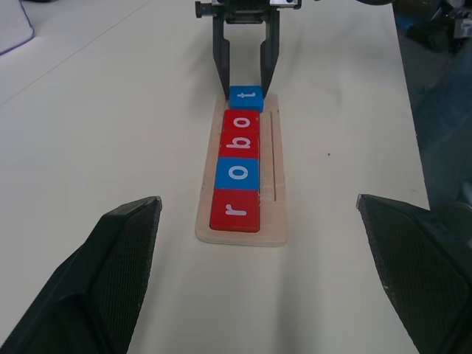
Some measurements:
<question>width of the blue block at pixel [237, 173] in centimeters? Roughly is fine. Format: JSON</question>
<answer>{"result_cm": 3}</answer>
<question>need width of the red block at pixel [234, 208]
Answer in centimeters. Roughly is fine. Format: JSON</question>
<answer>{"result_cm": 3}</answer>
